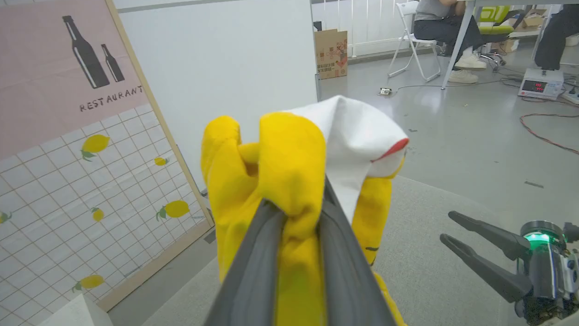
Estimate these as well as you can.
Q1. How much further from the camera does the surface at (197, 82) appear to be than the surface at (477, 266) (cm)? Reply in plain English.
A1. The difference in camera distance, the surface at (197, 82) minus the surface at (477, 266), is 72.4cm.

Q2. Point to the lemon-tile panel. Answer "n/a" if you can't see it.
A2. (65, 192)

